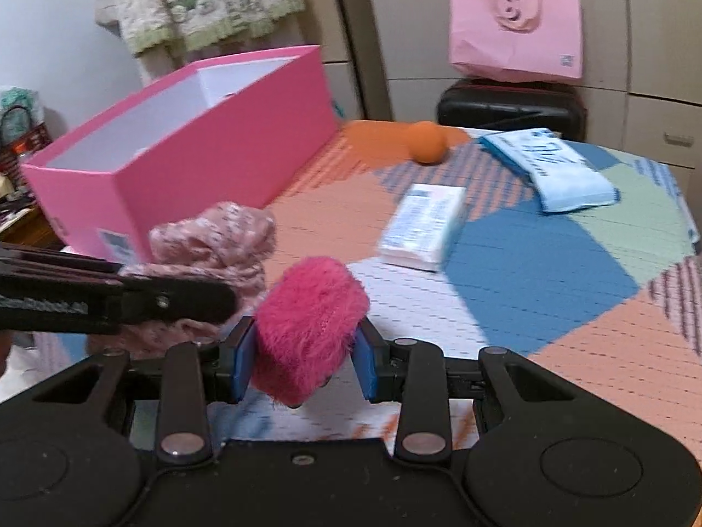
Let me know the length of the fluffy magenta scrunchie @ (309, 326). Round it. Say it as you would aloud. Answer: Five centimetres
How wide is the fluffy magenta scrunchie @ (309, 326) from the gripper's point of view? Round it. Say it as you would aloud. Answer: Three centimetres
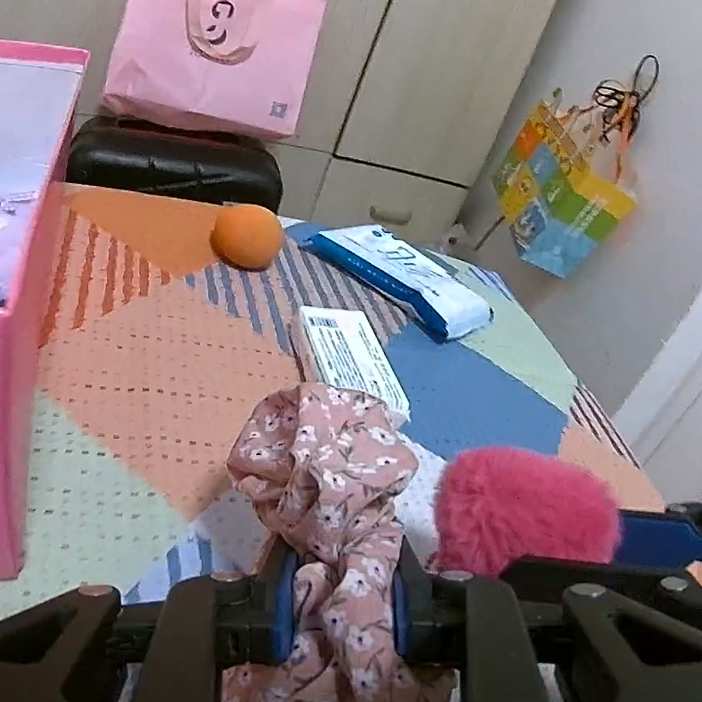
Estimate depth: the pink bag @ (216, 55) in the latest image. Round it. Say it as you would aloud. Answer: Eighty centimetres
